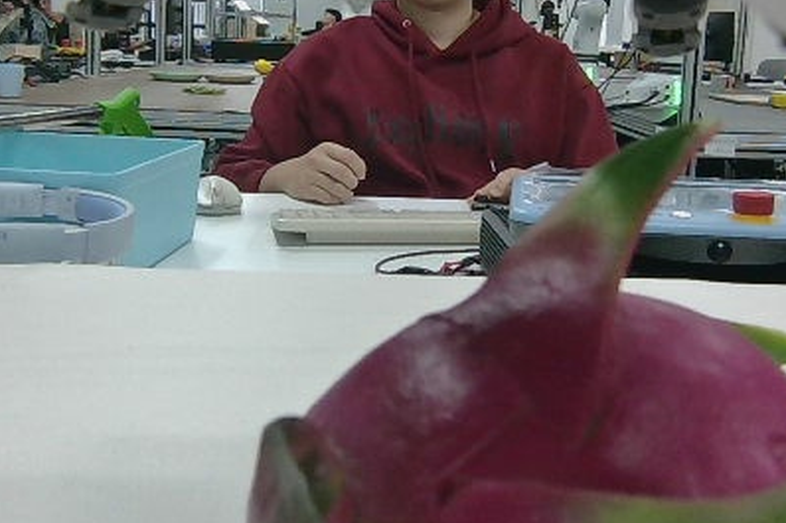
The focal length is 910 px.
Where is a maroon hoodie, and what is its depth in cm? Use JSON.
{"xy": [435, 119], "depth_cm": 140.1}
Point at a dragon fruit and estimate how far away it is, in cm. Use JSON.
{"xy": [571, 450], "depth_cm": 13.4}
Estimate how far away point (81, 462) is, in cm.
30.4
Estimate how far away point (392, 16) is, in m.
1.48
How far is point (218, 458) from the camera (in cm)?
31.1
